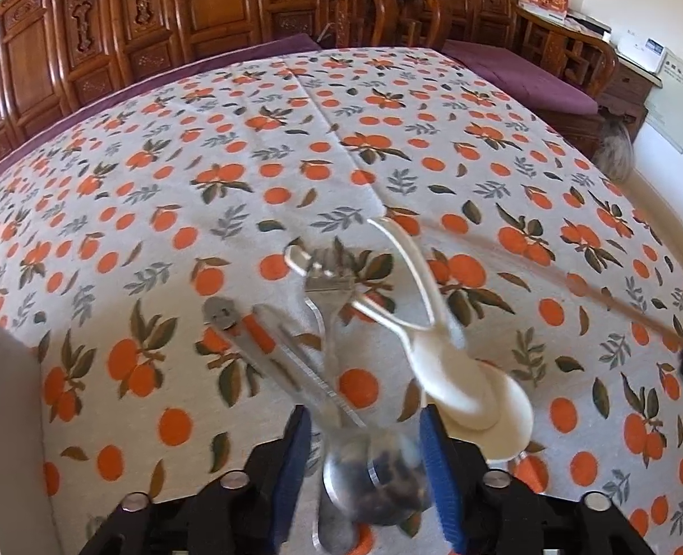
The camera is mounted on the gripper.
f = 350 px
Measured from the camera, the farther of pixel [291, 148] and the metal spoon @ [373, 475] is pixel [291, 148].
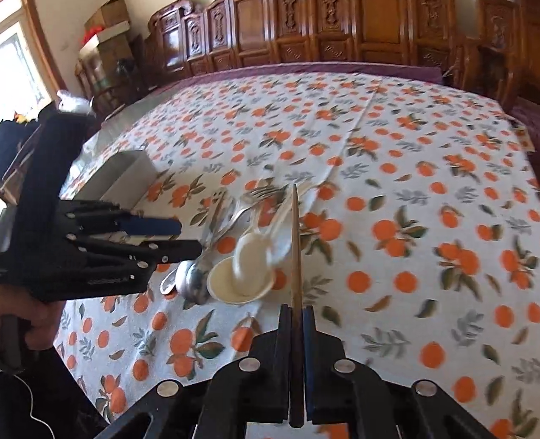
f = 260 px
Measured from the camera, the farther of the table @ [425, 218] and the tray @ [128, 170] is the tray.
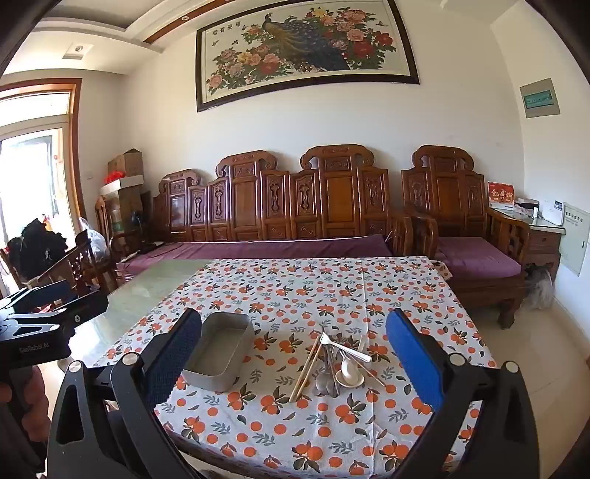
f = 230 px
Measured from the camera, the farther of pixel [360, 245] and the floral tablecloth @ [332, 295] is pixel [360, 245].
